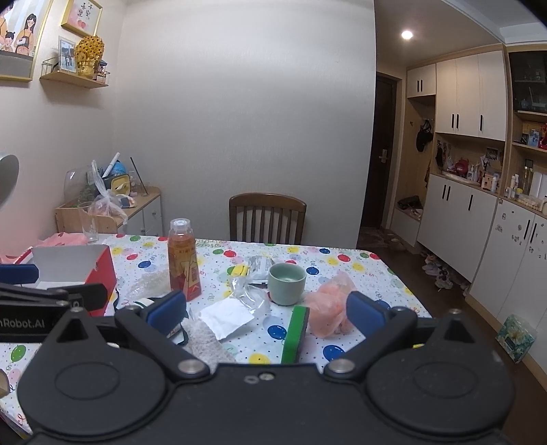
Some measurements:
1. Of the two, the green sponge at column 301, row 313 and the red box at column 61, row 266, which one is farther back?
The red box
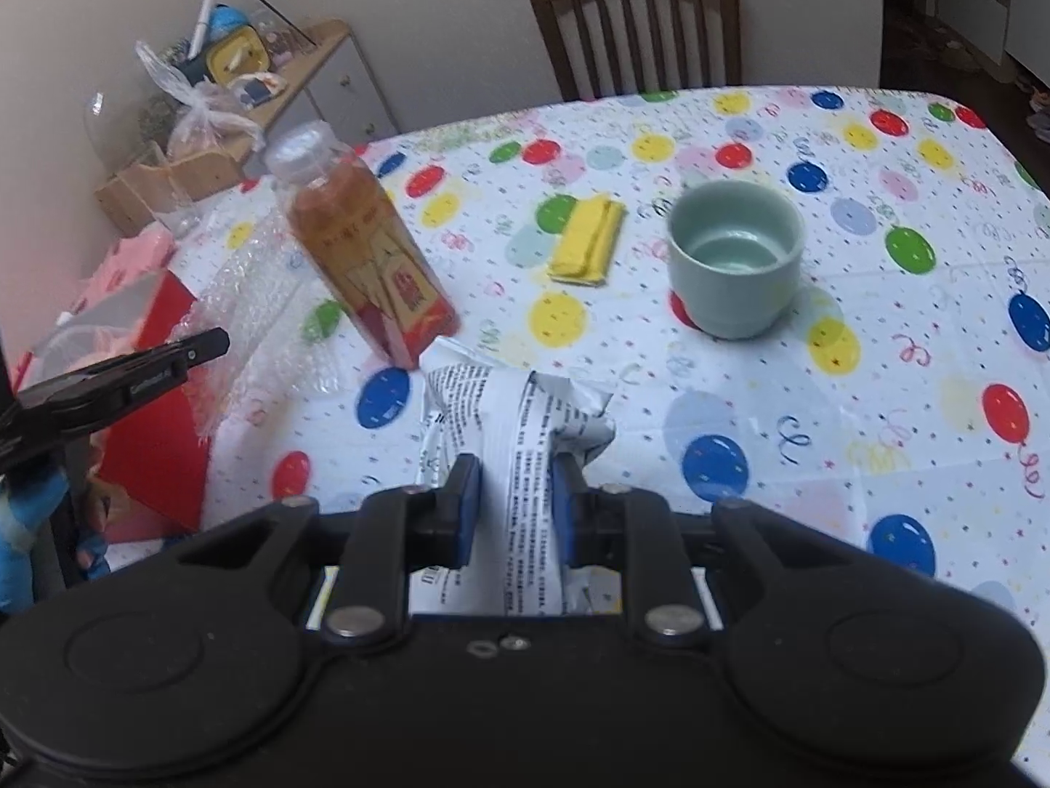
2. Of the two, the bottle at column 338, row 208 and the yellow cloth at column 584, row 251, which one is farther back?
The yellow cloth
